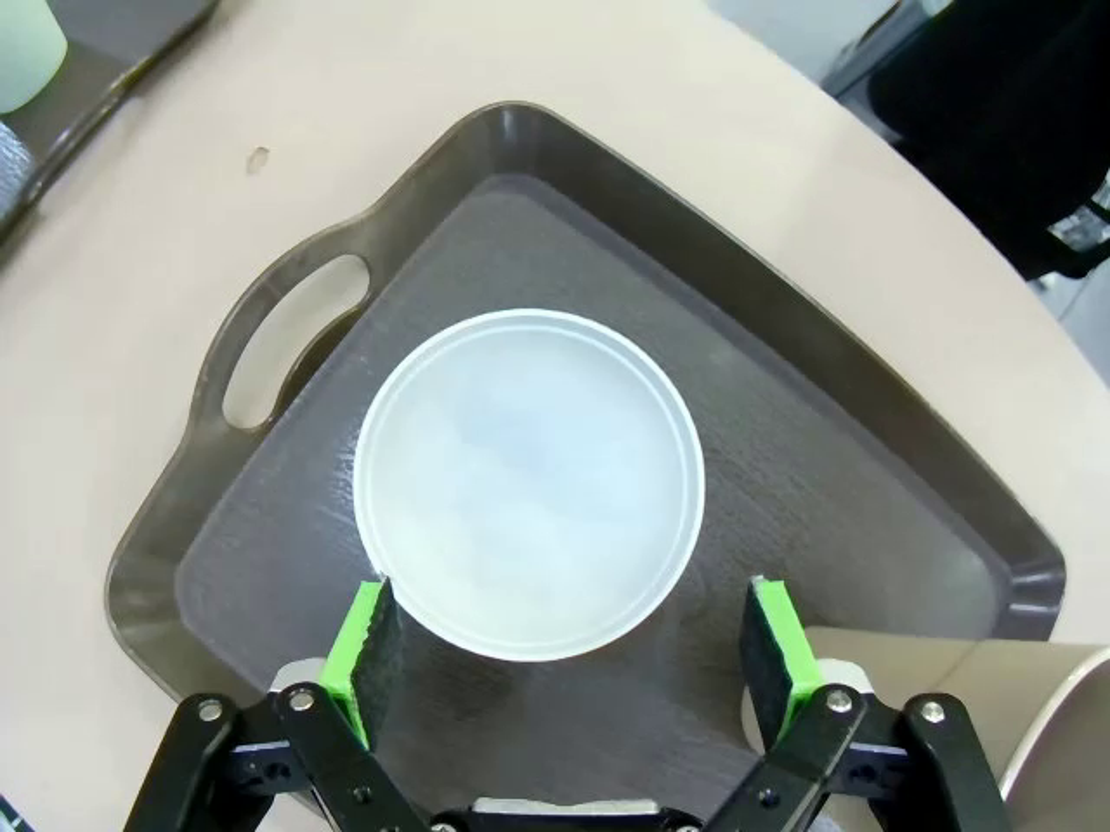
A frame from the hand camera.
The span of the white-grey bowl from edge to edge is 11.2 centimetres.
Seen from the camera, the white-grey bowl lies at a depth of 22.9 centimetres.
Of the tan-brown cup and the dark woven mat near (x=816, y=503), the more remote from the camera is the dark woven mat.
